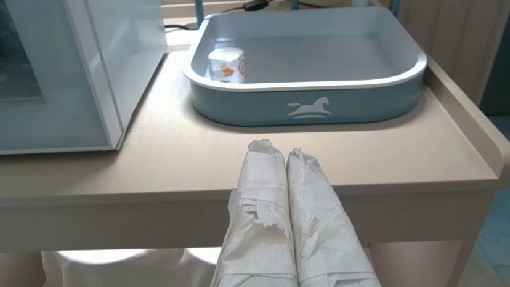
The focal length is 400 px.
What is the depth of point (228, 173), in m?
0.47
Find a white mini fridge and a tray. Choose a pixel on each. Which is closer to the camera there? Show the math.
White mini fridge: at (8, 53), depth ≈ 42.5 cm
Tray: at (334, 58), depth ≈ 71.4 cm
Depths: 42.5 < 71.4
Answer: white mini fridge
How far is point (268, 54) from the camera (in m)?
0.75
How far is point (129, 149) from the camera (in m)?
0.52
